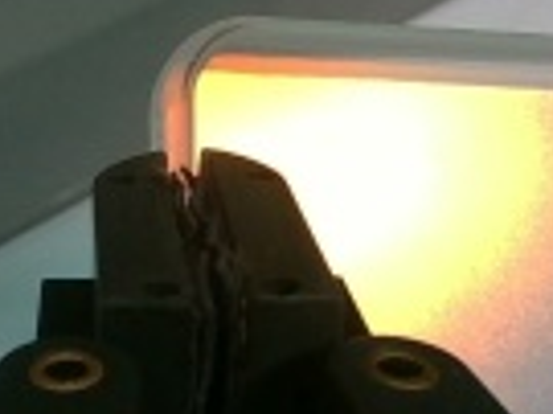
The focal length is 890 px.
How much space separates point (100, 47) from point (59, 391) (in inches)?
3.71

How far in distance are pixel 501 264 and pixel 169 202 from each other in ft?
0.130

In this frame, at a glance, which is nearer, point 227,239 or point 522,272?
point 227,239

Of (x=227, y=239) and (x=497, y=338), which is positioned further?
(x=497, y=338)

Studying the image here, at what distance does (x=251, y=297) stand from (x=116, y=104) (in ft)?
0.328

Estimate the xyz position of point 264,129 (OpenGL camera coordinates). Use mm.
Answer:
(-2, 9, -100)

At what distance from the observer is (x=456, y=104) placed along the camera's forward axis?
10.8 cm

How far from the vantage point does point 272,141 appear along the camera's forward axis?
0.101m

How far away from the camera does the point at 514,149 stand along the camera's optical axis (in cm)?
11.0

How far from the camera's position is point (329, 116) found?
0.336 feet

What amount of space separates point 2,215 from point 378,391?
4.69 inches

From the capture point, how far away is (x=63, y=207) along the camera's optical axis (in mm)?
189

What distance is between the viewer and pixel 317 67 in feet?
0.334

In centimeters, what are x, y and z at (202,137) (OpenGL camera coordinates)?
(-0.8, 0.8, -9.9)

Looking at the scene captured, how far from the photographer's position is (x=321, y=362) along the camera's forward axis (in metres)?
0.077

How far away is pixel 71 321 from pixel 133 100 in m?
0.094

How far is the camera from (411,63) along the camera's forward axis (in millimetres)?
106

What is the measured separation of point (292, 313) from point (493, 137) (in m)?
0.042

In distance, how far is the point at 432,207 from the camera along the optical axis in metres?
0.106

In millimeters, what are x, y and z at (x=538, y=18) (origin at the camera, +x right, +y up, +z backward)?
(69, 51, -258)
